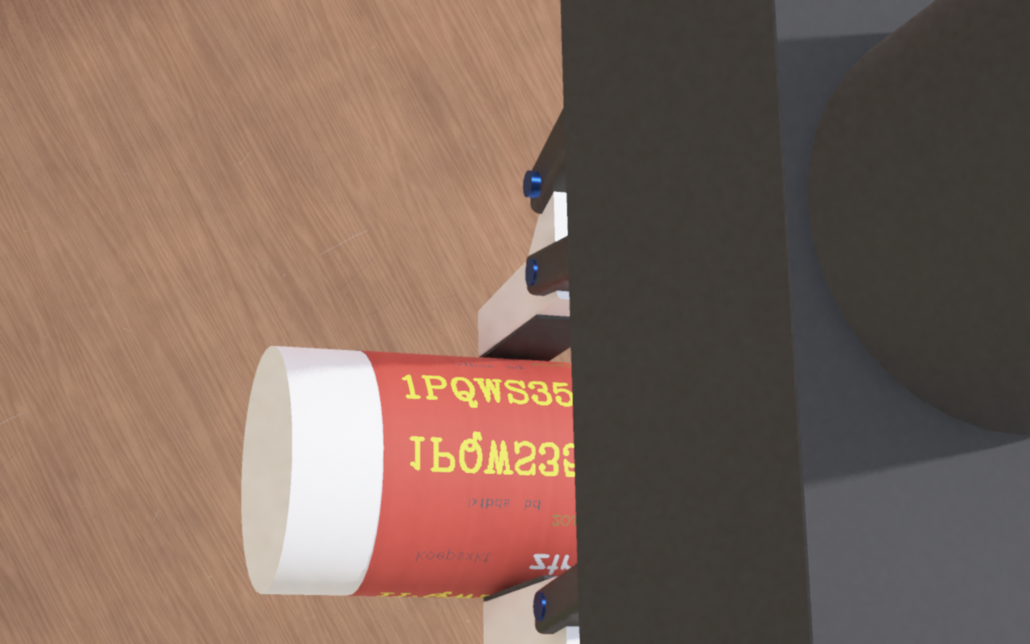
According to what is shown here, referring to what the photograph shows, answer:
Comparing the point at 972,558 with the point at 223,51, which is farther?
the point at 223,51

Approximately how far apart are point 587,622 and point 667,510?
0.028 m

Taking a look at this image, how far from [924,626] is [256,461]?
171 millimetres

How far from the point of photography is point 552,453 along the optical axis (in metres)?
0.326

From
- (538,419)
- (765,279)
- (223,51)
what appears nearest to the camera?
(765,279)

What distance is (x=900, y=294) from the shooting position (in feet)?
0.602

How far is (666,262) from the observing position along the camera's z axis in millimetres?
226

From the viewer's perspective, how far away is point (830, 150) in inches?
7.56

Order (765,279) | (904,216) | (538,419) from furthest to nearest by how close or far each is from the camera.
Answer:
1. (538,419)
2. (765,279)
3. (904,216)

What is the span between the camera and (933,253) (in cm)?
17.6

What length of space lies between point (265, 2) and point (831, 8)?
114.4cm

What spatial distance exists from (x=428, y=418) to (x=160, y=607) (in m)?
1.035

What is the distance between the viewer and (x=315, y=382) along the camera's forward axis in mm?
319

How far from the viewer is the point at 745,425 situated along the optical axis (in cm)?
20.3

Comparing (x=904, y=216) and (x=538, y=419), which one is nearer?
(x=904, y=216)

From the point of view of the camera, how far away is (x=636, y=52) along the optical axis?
0.239m

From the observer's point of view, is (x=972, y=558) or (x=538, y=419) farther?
(x=538, y=419)

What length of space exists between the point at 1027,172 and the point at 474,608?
3.856ft

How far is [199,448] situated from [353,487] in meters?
1.021

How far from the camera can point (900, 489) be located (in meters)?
0.194

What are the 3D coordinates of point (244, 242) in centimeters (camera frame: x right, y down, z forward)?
(-18.3, -5.4, 131.6)

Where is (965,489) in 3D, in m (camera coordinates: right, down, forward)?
(0.045, 0.017, 0.196)

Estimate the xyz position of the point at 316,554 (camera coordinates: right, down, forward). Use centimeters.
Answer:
(-3.2, 3.8, 31.7)
